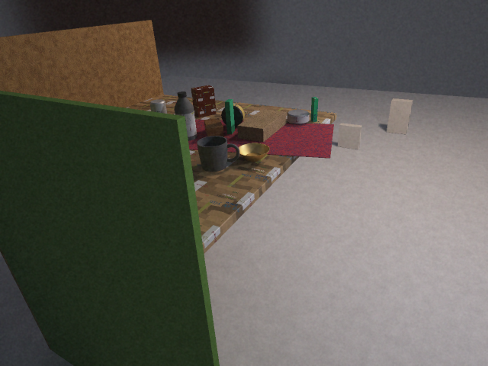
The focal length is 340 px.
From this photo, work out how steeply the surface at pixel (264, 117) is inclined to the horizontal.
0 degrees

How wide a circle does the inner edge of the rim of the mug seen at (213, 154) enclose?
0.081 m

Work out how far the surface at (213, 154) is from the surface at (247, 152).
0.149 m

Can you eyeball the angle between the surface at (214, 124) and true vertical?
88 degrees

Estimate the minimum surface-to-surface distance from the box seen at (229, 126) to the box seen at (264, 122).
0.040 m

